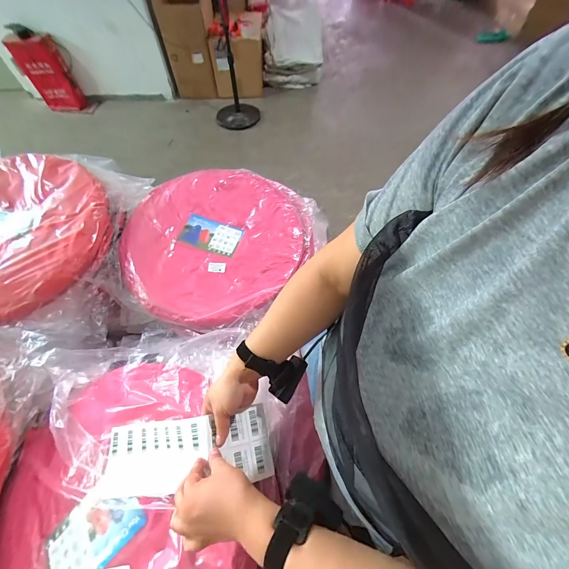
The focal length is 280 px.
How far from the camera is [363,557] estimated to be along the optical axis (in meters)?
0.26

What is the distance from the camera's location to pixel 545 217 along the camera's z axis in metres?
0.15

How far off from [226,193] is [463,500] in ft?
3.13

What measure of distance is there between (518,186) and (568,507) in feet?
0.53

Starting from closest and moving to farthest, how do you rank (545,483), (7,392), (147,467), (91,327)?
(545,483) < (147,467) < (7,392) < (91,327)

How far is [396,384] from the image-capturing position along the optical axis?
0.22 m

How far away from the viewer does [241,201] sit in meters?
0.95

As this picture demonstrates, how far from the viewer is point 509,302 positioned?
0.16m

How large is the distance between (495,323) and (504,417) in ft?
0.17

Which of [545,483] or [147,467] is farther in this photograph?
[147,467]

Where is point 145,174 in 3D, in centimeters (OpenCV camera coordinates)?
(-104.9, -82.7, 211.9)

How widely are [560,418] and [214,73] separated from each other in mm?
2899

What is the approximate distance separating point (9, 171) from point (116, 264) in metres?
0.45

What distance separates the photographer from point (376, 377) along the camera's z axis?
23.3 cm

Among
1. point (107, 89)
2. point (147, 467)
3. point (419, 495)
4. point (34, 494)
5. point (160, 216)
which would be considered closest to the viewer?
point (419, 495)

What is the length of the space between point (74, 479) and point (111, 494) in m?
0.09

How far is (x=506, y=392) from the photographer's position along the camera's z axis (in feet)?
0.52

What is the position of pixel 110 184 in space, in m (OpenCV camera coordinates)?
(-0.558, -0.320, 0.900)

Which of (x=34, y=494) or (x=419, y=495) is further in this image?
(x=34, y=494)

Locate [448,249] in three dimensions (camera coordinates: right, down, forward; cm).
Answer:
(10.7, -2.3, 18.3)

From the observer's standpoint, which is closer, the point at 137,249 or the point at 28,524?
the point at 28,524

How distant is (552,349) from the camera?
5.63 inches

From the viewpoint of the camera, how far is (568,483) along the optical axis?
0.13 m
